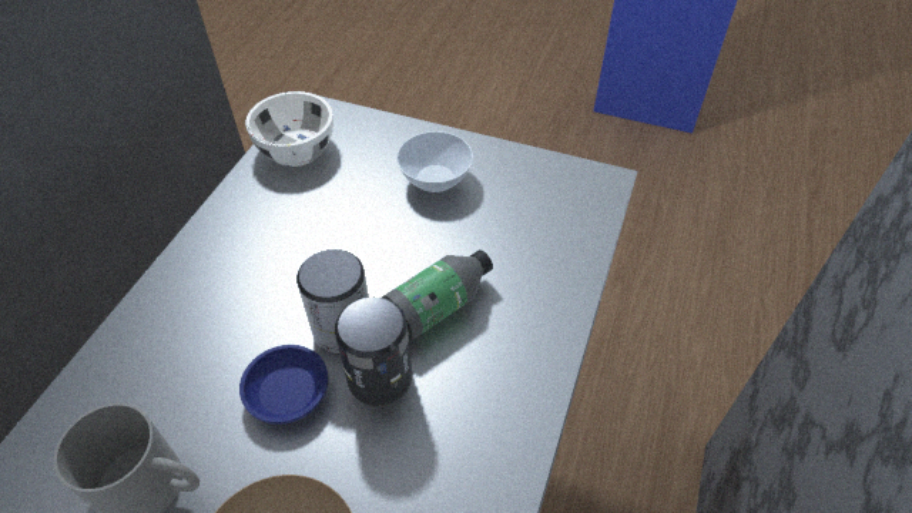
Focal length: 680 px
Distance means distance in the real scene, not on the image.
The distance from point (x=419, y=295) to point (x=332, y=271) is 4.1 inches.
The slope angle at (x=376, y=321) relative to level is 0°.
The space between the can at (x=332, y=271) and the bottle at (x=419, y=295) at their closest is 0.5 inches.
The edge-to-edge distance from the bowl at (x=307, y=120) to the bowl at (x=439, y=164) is 4.2 inches.
